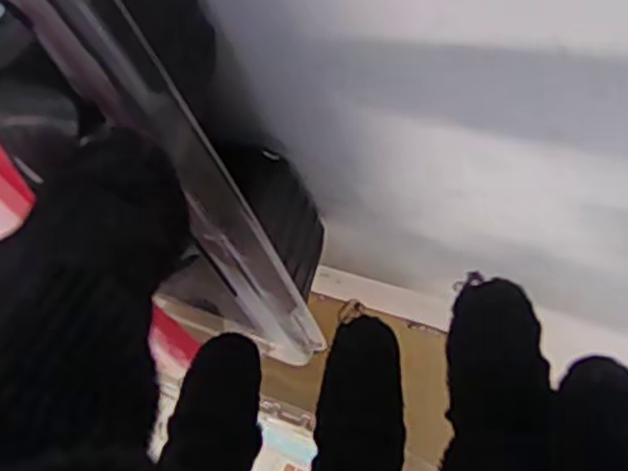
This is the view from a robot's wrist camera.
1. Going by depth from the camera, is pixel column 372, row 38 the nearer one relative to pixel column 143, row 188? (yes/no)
no
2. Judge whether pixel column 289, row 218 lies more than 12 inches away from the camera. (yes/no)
no
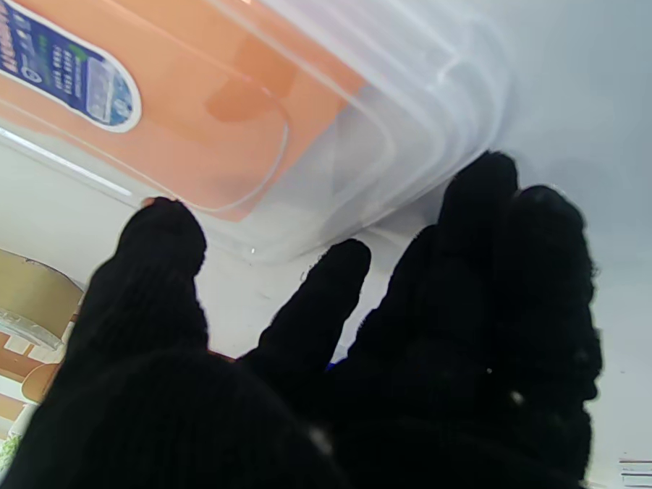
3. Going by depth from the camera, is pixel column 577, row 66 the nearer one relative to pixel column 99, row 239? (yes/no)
yes
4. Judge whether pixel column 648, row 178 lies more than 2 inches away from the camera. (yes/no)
yes
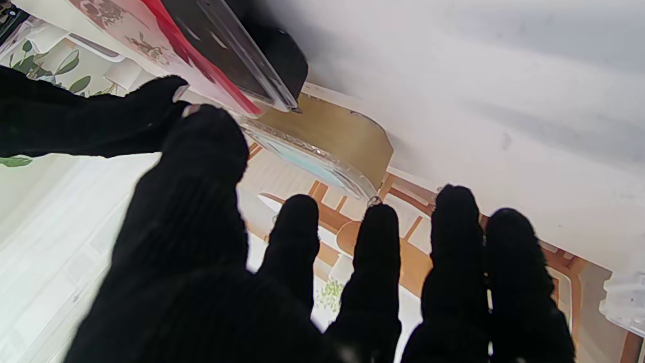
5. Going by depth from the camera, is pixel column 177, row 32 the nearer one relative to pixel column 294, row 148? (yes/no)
yes
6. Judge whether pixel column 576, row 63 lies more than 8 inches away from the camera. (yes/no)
no
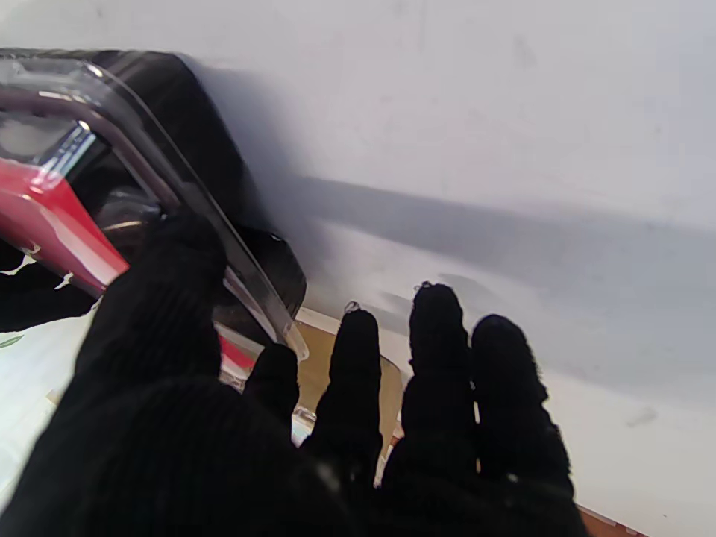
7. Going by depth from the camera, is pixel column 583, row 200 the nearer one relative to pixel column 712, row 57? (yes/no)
no
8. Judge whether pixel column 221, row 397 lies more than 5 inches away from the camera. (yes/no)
no
